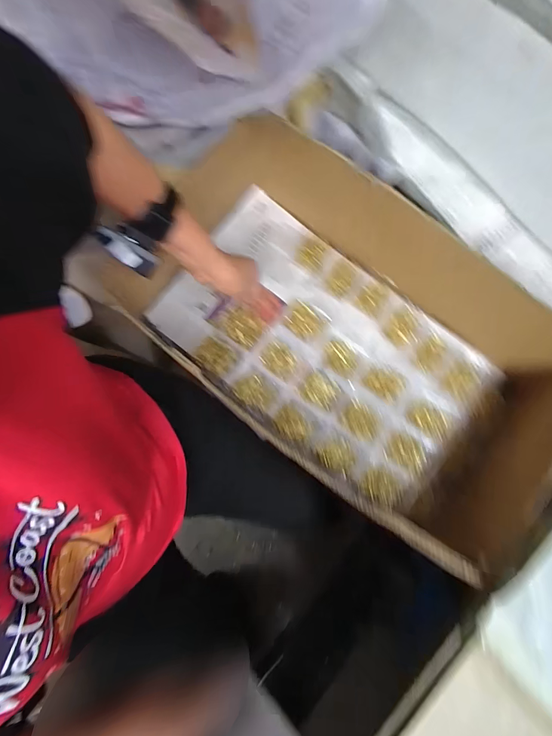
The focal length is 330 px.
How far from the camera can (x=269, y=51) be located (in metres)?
0.414

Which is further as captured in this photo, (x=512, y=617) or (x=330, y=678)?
(x=330, y=678)

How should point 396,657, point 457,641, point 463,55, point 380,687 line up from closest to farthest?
point 457,641 < point 463,55 < point 380,687 < point 396,657

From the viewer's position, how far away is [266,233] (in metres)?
0.597

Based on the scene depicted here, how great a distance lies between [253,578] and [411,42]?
1302 millimetres

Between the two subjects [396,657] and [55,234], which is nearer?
[55,234]

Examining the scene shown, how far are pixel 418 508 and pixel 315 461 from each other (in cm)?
17.2

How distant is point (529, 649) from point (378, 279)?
52.1cm

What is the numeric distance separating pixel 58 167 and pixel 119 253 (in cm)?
9.1

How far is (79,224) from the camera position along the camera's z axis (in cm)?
35.4

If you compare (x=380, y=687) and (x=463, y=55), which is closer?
(x=463, y=55)

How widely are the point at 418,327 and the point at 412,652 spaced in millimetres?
758

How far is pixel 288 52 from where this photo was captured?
0.409 meters

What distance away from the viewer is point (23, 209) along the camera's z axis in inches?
13.03

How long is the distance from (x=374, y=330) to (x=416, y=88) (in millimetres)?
354

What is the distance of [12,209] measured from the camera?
12.90 inches

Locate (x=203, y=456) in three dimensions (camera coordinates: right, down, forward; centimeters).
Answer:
(-12.8, 15.6, 59.2)

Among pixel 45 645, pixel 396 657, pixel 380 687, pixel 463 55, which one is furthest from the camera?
pixel 396 657

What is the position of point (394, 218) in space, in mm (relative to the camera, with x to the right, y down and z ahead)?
(201, -253, 567)

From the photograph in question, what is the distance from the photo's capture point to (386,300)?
0.584 metres

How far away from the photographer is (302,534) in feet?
3.708

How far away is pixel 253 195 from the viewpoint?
593 mm

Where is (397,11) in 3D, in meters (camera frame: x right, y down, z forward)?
(0.157, -0.460, 0.431)
